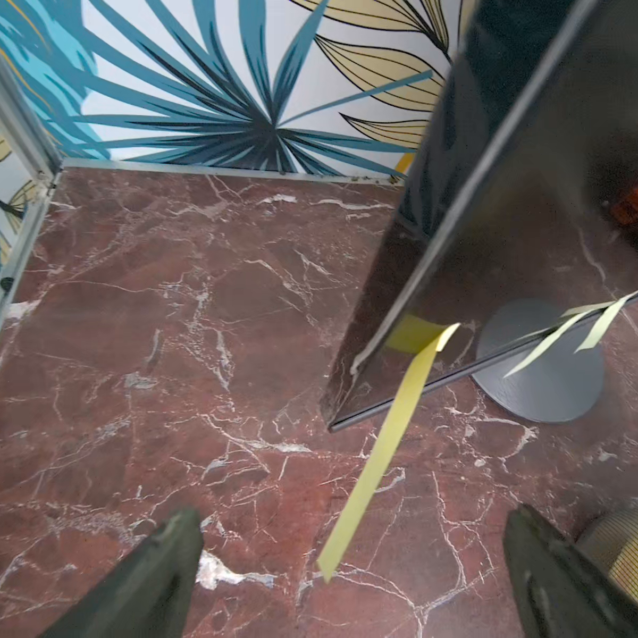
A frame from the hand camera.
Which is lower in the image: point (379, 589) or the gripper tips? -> In the image, point (379, 589) appears lower than the gripper tips.
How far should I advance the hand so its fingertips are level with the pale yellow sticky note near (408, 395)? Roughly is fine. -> Looks like 1in.
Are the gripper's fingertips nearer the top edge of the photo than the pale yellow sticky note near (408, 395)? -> No.
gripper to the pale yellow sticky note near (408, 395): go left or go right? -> Right, I think.
